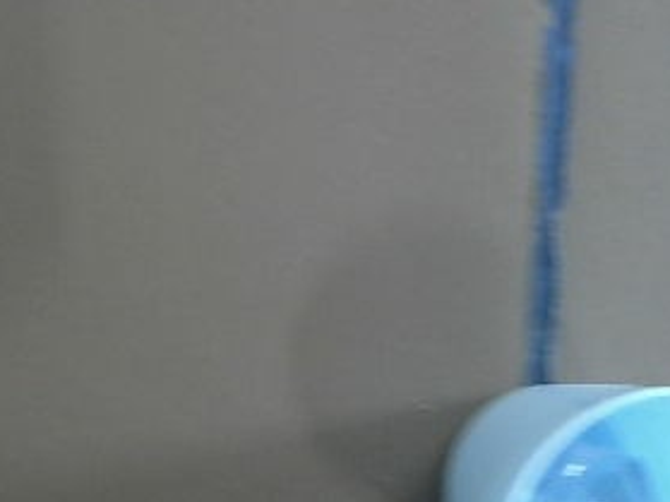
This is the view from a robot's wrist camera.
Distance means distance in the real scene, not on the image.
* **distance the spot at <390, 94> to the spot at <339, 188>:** 31 millimeters.
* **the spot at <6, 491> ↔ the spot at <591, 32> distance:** 212 millimeters.
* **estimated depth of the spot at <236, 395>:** 316 millimeters.
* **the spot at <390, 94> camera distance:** 321 millimeters.
